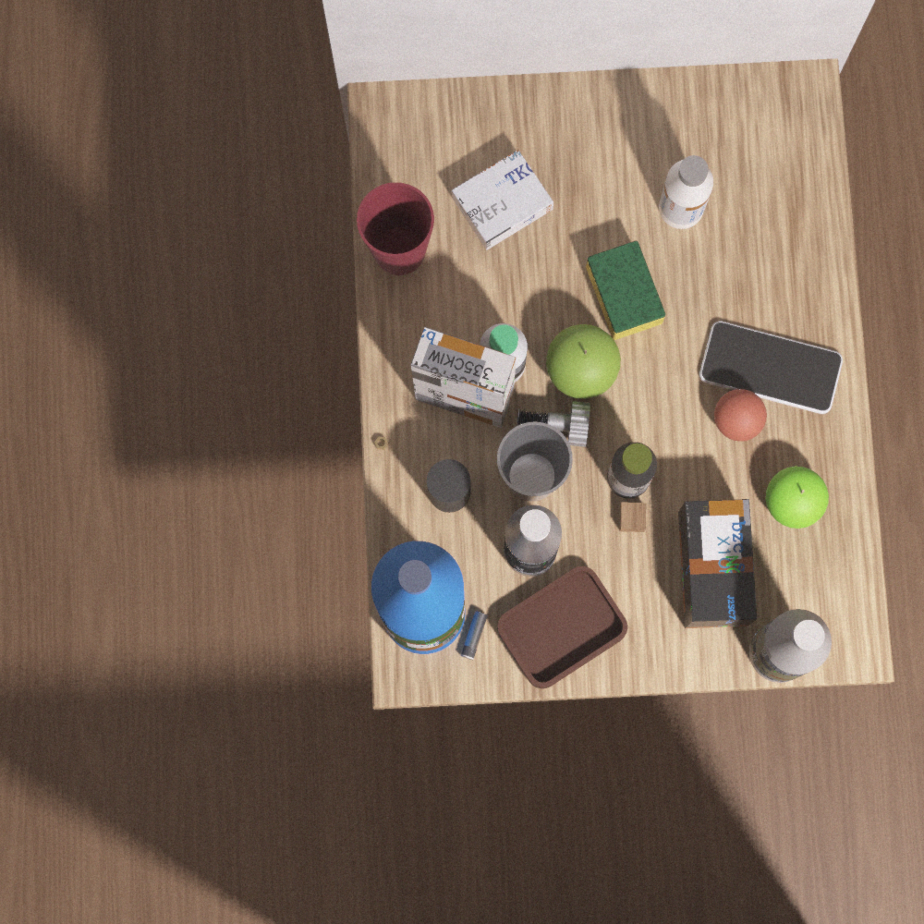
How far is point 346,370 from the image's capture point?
276.0 cm

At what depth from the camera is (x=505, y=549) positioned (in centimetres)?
202.9

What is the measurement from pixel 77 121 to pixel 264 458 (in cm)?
57.0

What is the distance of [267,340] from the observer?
2769mm

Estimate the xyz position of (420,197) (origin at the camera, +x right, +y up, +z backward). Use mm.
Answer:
(-43, 278, -2059)

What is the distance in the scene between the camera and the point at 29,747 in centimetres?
266.6

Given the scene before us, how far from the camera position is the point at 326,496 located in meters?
2.73

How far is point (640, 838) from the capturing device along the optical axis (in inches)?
103.87

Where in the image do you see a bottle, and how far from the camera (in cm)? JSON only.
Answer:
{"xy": [631, 469], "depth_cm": 199.6}

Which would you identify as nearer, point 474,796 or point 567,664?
point 567,664

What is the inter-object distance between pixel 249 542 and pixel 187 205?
49.8 cm

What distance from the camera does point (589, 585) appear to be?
2087mm

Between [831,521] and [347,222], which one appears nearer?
[831,521]

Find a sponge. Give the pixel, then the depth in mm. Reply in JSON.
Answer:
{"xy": [626, 290], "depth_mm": 2112}

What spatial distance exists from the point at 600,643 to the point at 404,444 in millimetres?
300

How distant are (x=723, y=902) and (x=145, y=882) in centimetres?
77.7

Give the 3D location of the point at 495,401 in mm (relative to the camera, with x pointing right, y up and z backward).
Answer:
(34, 62, -1999)

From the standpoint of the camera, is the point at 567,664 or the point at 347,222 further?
the point at 347,222

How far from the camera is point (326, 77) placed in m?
2.84
